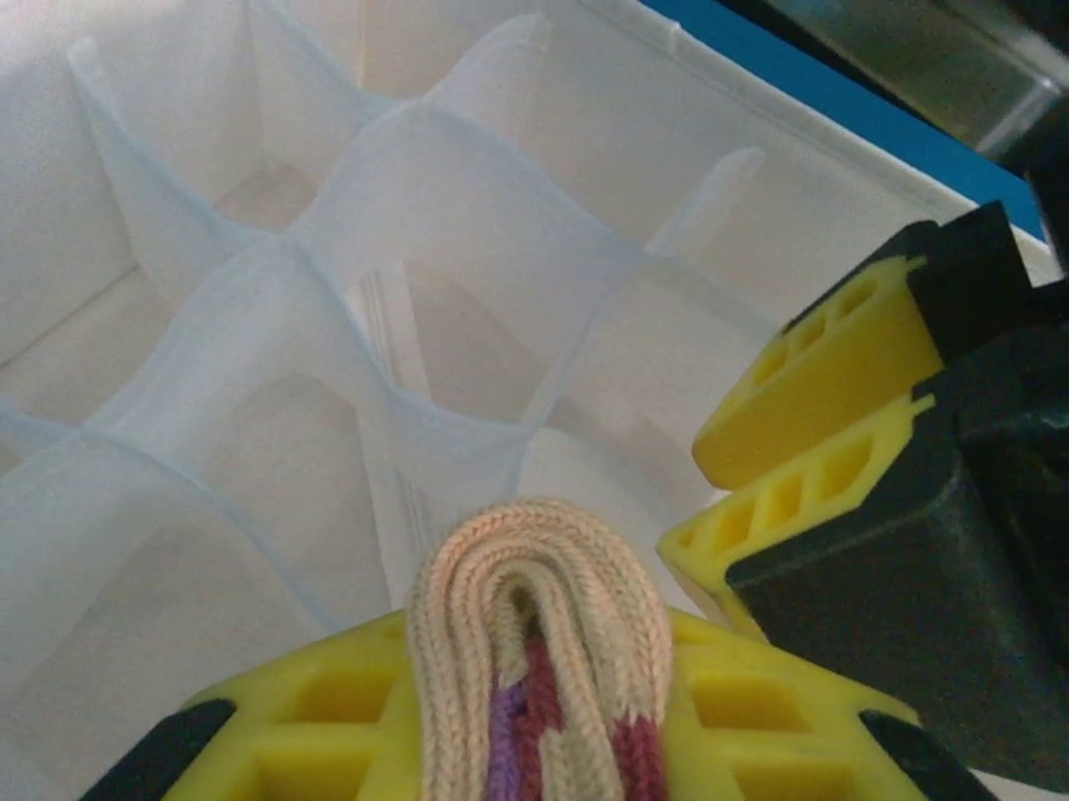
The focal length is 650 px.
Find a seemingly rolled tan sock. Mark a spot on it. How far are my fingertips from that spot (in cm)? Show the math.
Where the fingertips would meet: at (543, 638), depth ~ 9.3 cm
Seemingly rolled tan sock: at (501, 584), depth ~ 6.8 cm
Ahead = object depth - fingertip depth = 6.8 - 9.3 = -2.5 cm
Right of the fingertips ~ -0.5 cm
Down from the fingertips ~ -1.5 cm
Total distance = sqrt(ahead**2 + right**2 + down**2) = sqrt((-2.5)**2 + (-0.5)**2 + (-1.5)**2) = 3.0 cm
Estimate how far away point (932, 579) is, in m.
0.077
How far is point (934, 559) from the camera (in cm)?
7.5
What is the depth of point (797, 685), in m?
0.068
